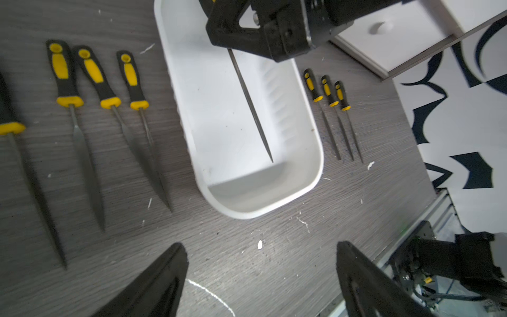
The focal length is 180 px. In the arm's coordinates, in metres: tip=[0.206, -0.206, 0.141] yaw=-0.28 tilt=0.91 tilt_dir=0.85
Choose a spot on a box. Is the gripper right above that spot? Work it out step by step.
Box: pixel (315, 153)
Going straight down, the gripper lands at: (203, 234)
Error right in the image: about 0.122 m
Error up in the image: about 0.091 m
Image right, in the arm's axes = (cos(yaw), sin(yaw)) = (cos(-0.28), sin(-0.28)) = (0.961, -0.276)
Image up, in the arm's axes = (-sin(yaw), cos(yaw)) = (0.276, 0.961)
Move = error right * image right + error up * image up = 0.122 * (0.961, -0.276) + 0.091 * (0.276, 0.961) = (0.142, 0.054) m
New position = tip + move = (0.206, -0.206) + (0.142, 0.054) = (0.348, -0.152) m
Length of the move = sqrt(0.142^2 + 0.054^2) = 0.152 m
Lined up (within 0.02 m)? 0.152 >= 0.02, so no
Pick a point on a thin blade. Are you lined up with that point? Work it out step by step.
Thin blade: pixel (251, 104)
Going straight down, the gripper lands at: (203, 234)
Error right in the image: about 0.053 m
Error up in the image: about 0.170 m
Image right, in the arm's axes = (cos(yaw), sin(yaw)) = (cos(-0.28), sin(-0.28)) = (0.961, -0.276)
Image up, in the arm's axes = (-sin(yaw), cos(yaw)) = (0.276, 0.961)
Move = error right * image right + error up * image up = 0.053 * (0.961, -0.276) + 0.170 * (0.276, 0.961) = (0.098, 0.149) m
New position = tip + move = (0.206, -0.206) + (0.098, 0.149) = (0.304, -0.057) m
Length of the move = sqrt(0.098^2 + 0.149^2) = 0.178 m
Lined up (within 0.02 m)? 0.178 >= 0.02, so no
